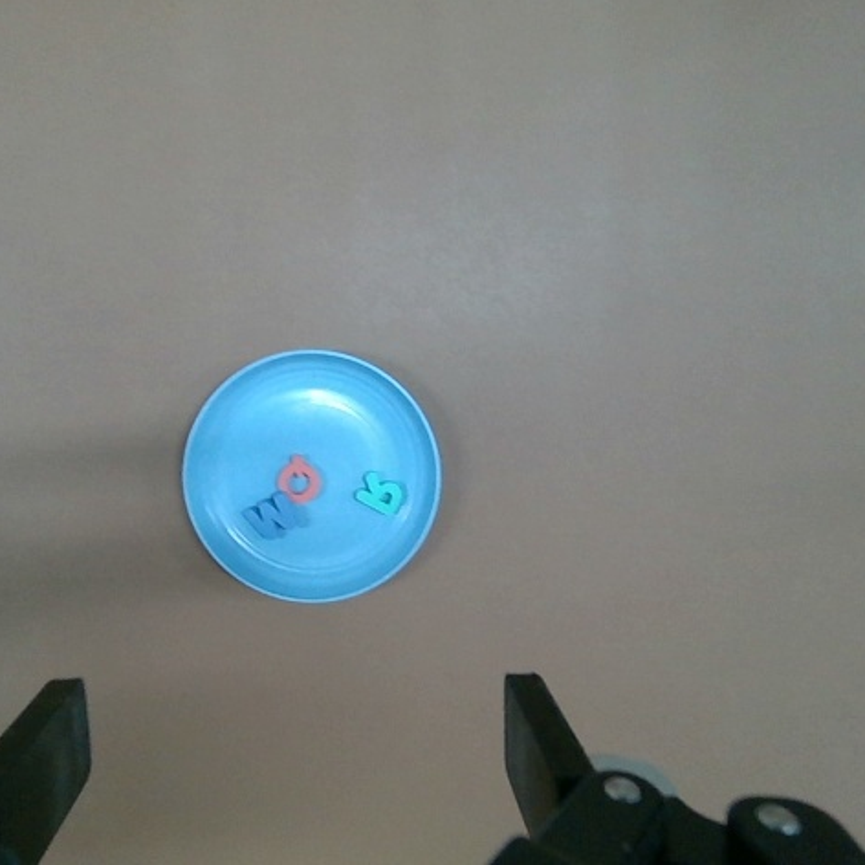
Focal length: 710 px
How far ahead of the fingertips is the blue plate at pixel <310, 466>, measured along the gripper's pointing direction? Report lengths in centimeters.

39.8 cm

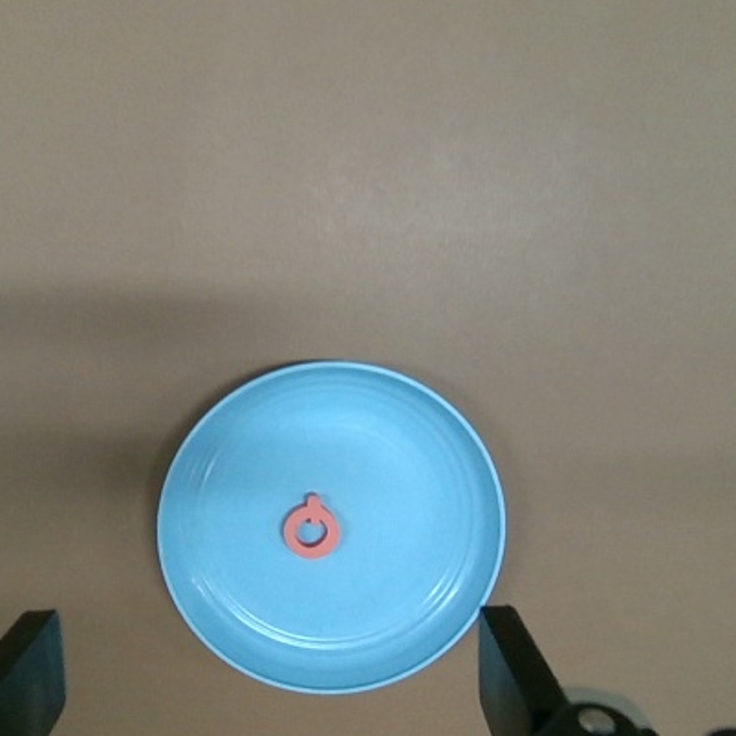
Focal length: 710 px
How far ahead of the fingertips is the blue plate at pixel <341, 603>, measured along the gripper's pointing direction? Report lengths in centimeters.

24.9 cm

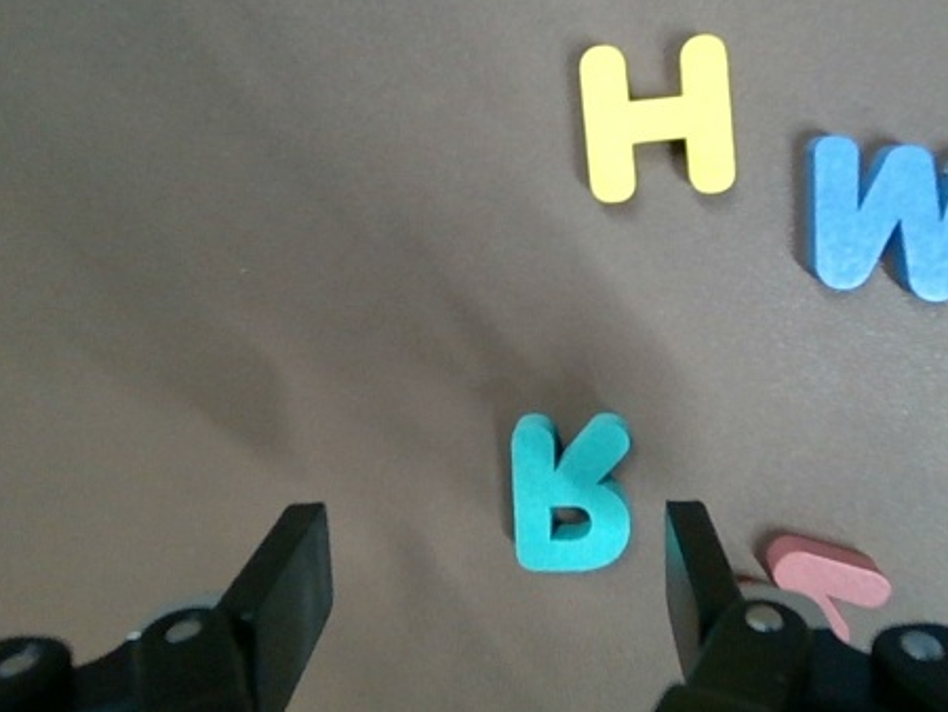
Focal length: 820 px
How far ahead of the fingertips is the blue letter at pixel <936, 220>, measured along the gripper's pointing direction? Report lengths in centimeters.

0.8 cm

